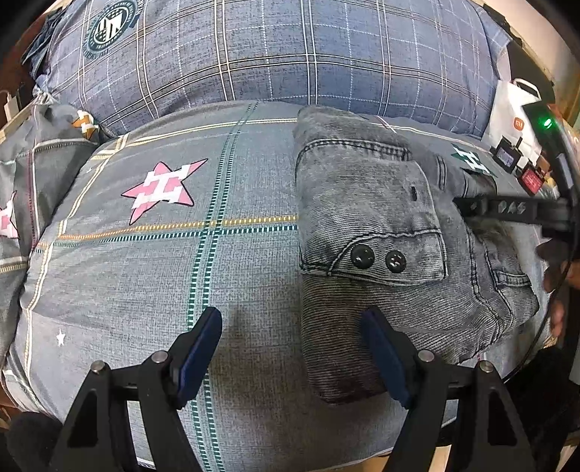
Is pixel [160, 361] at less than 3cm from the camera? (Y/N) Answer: N
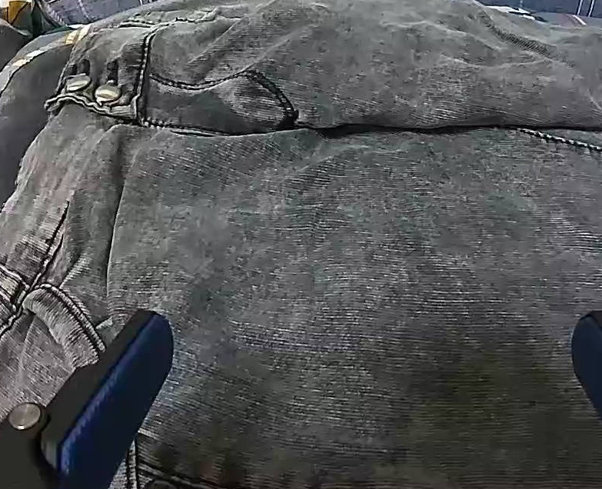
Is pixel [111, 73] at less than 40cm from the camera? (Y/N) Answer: Y
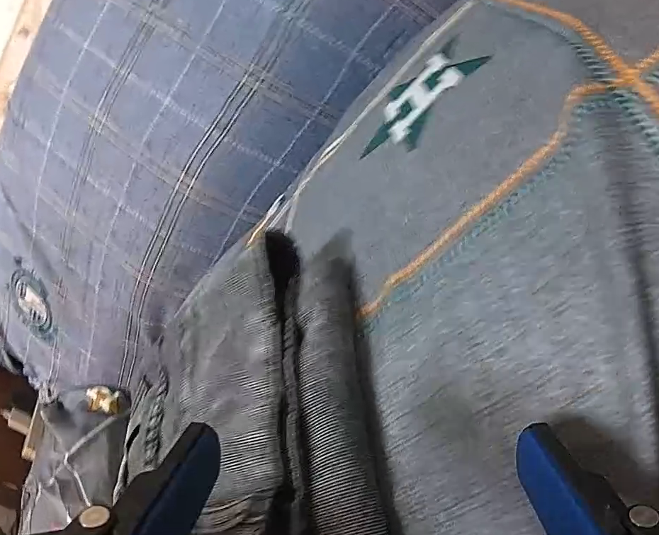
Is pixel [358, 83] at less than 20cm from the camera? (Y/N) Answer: N
